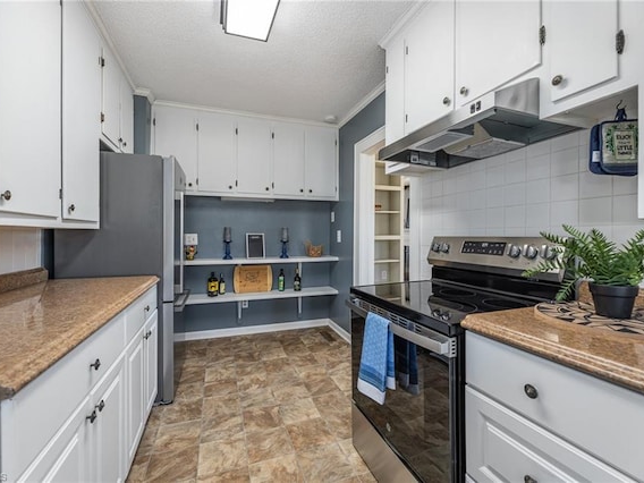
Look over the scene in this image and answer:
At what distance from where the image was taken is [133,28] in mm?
1943

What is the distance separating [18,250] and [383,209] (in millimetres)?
3265

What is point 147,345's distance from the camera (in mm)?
1795

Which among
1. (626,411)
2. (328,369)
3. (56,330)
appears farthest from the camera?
(328,369)

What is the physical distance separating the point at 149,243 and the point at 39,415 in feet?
4.74

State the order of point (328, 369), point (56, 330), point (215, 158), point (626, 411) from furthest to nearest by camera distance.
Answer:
1. point (215, 158)
2. point (328, 369)
3. point (56, 330)
4. point (626, 411)

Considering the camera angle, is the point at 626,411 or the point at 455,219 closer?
the point at 626,411

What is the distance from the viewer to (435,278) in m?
1.91

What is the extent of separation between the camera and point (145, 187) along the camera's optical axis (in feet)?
6.58

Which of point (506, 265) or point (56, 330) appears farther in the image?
point (506, 265)

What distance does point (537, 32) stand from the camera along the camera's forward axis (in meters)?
1.15

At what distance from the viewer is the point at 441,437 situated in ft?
3.52

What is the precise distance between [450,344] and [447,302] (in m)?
0.32

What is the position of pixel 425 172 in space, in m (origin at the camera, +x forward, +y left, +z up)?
(2.07, -0.70, 0.46)

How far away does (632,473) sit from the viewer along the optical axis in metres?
0.64

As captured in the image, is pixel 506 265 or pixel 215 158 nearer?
pixel 506 265

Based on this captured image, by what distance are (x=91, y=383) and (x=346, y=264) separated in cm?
258

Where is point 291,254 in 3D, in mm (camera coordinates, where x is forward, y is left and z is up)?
(3698, 363, -159)

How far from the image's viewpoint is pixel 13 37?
1.10 meters

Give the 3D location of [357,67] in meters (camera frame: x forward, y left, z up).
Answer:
(2.39, -0.28, 1.36)

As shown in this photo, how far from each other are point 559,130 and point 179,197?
7.64 ft

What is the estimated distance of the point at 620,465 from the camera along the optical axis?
0.66 metres

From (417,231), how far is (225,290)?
2.24 meters
